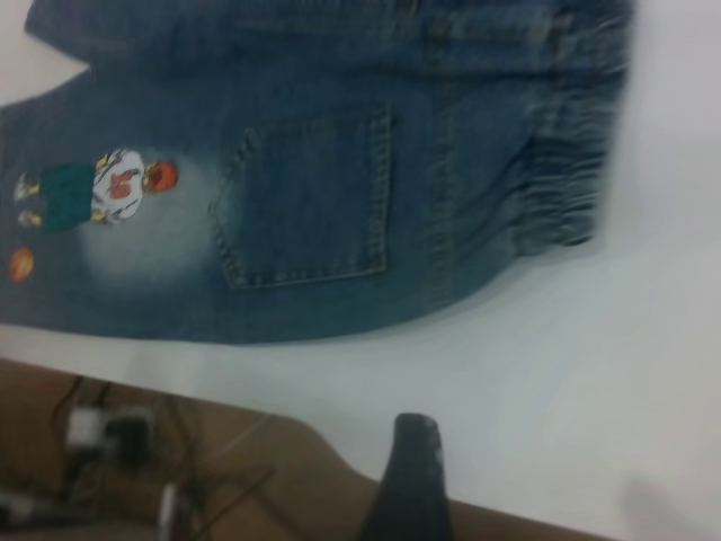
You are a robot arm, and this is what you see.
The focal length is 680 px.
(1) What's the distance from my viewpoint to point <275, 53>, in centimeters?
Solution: 50.3
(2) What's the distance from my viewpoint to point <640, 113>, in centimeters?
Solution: 38.5
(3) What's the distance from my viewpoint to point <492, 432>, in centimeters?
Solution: 38.0
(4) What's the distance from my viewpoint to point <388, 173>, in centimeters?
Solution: 43.6
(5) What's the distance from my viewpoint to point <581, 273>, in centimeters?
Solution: 37.9
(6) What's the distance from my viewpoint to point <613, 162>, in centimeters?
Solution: 38.5
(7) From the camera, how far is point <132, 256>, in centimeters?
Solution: 52.3
